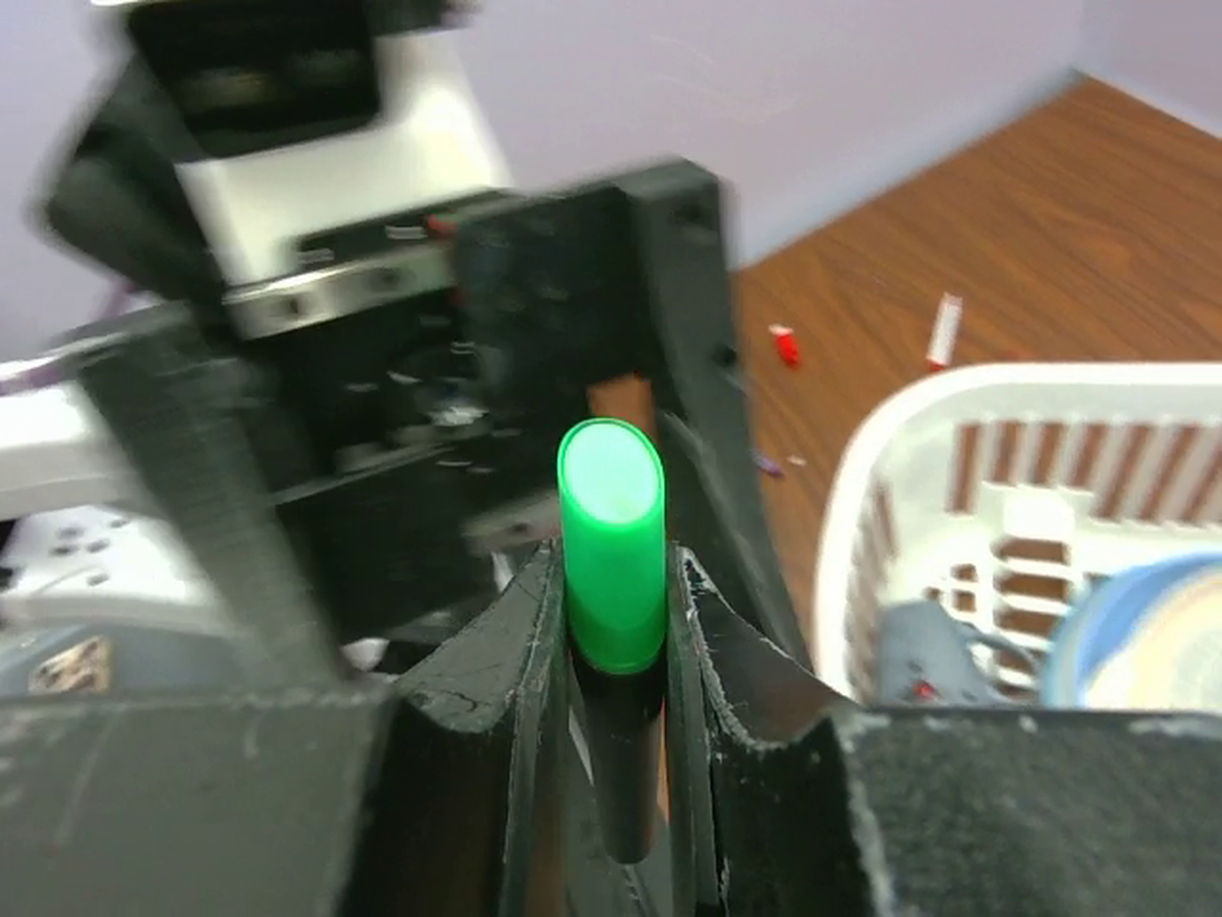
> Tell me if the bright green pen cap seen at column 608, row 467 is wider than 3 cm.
No.
